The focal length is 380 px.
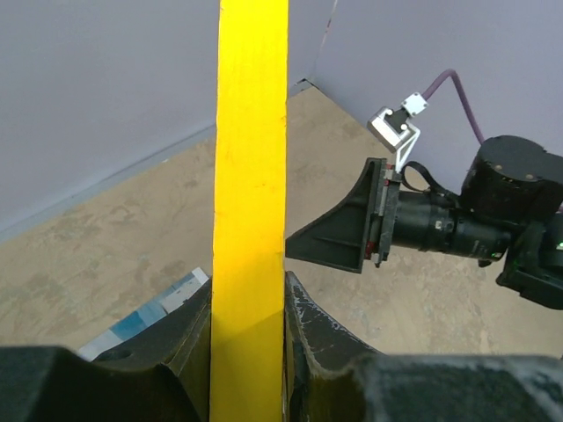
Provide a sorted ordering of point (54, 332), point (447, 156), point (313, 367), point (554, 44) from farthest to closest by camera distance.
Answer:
point (447, 156) → point (554, 44) → point (54, 332) → point (313, 367)

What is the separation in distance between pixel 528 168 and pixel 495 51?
0.43 m

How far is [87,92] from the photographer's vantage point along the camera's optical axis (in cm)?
51.0

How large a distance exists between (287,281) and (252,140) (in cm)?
4.4

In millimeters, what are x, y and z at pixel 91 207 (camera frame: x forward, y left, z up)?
(595, 302, 5)

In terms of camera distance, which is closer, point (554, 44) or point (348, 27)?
point (554, 44)

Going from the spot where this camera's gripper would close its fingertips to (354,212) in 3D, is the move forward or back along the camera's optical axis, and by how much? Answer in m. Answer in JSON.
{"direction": "forward", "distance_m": 0.191}

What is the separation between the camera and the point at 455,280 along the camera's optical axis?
0.67m

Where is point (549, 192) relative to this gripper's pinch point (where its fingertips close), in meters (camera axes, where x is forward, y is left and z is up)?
(0.137, -0.212, 0.040)

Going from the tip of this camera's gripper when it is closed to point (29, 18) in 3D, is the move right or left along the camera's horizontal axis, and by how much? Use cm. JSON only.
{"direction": "left", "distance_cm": 26.1}

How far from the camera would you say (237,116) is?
105 millimetres

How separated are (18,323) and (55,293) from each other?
0.182 ft

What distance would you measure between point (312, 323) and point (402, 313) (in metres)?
0.57

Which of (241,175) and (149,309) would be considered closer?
(241,175)

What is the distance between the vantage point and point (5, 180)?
50.9cm

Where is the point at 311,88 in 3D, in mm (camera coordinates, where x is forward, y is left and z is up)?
(877, -70, 283)

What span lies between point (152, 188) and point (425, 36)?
1.822 ft

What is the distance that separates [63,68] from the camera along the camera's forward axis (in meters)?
0.46

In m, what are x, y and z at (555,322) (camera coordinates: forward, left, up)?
(0.666, -0.483, -0.196)

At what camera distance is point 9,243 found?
53.5cm

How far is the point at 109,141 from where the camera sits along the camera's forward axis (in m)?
0.60

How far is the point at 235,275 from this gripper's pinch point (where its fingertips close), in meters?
0.05

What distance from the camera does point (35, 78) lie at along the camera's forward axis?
0.45 metres

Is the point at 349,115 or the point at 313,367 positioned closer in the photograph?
the point at 313,367

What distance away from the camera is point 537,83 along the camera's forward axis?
60.0cm

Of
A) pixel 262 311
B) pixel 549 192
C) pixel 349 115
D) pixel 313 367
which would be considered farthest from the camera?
pixel 349 115

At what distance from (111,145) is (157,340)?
0.60 metres
